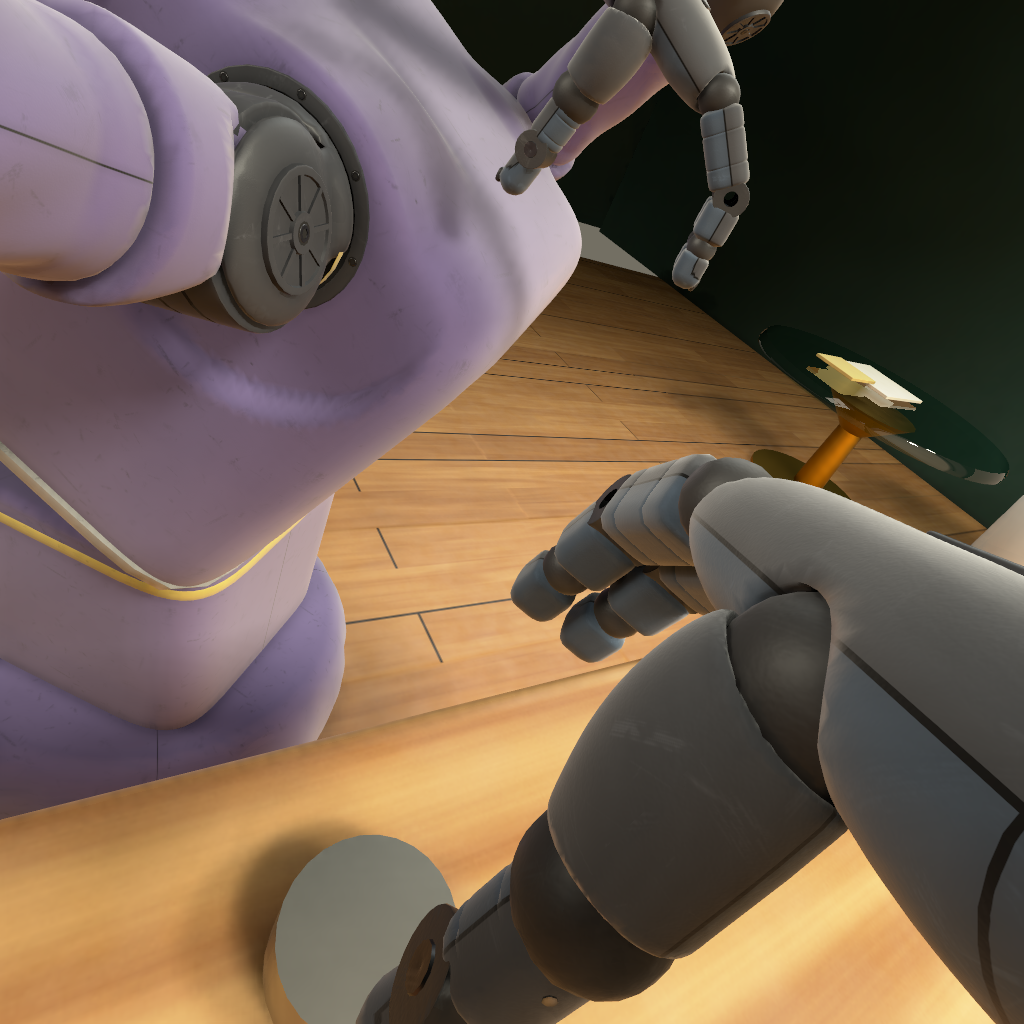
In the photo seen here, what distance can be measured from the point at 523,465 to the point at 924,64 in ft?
11.03

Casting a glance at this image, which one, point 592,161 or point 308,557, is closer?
point 308,557

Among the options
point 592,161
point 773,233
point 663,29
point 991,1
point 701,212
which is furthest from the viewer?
point 592,161

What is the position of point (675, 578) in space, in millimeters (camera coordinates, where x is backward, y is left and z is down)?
(-146, -38, 15)

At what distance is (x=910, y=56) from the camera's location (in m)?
3.37

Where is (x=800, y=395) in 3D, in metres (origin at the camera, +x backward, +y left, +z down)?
(-3.768, -1.719, -0.694)

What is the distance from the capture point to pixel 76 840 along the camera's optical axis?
0.643 feet

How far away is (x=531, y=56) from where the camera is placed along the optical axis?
425.8 cm

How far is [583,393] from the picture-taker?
255.2cm

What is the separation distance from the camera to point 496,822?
25.2cm

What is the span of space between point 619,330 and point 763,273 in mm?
1407

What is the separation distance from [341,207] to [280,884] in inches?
12.28

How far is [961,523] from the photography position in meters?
3.09

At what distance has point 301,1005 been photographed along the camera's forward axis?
167mm

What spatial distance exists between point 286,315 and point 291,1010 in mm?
287

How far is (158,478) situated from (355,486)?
109.5 centimetres

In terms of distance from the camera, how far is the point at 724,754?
0.07 meters

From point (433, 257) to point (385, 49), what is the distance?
6.60 inches

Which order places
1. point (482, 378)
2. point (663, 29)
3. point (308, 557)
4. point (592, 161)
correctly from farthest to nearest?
point (592, 161), point (482, 378), point (308, 557), point (663, 29)

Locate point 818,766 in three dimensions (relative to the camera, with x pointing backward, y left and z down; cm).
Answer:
(-6.4, -3.1, 2.6)

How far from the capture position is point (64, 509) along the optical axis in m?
0.52

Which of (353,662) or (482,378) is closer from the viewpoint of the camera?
(353,662)
